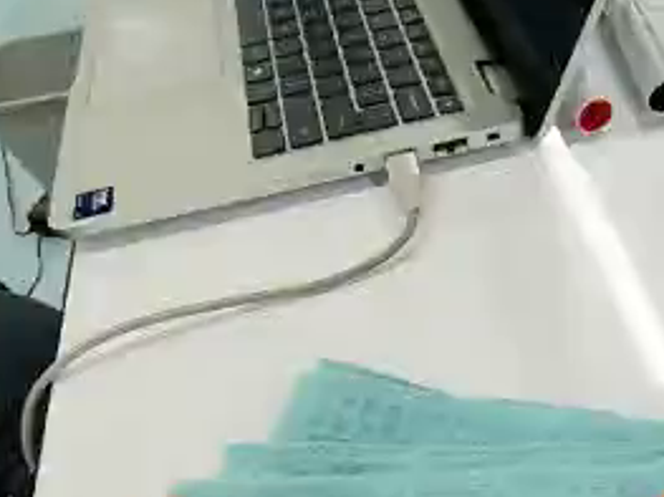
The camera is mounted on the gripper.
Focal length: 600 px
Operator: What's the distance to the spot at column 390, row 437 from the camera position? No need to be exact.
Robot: ~183 mm
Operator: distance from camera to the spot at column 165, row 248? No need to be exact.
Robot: ~290 mm
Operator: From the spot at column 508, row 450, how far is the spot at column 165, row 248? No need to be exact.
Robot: ~183 mm
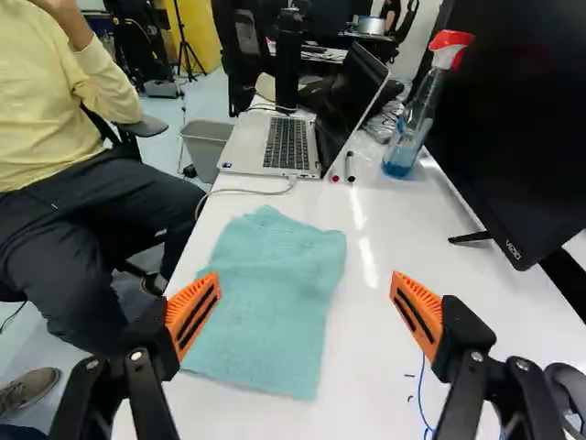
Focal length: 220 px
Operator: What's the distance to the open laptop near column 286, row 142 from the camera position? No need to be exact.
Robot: ~558 mm
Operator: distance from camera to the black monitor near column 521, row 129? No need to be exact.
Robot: ~312 mm
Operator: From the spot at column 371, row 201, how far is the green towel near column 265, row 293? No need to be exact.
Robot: ~298 mm
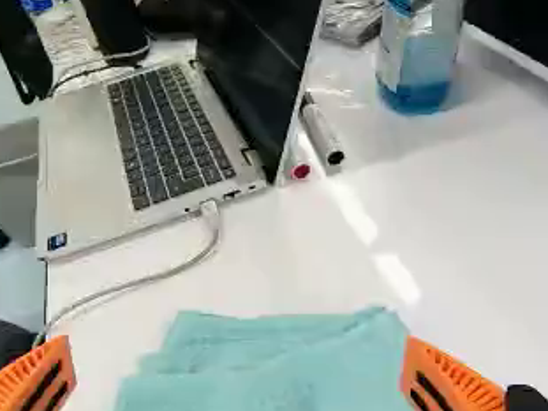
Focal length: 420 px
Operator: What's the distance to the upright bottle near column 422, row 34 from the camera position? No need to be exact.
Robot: ~420 mm
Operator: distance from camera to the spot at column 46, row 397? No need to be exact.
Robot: ~145 mm
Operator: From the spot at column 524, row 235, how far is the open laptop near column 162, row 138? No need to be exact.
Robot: ~350 mm
